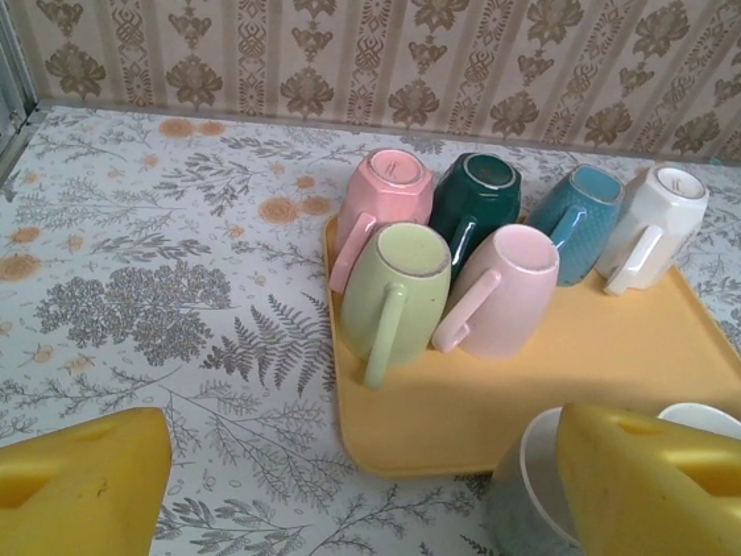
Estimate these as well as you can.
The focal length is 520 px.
jaw tip to the light blue mug distance (cm) = 42.2
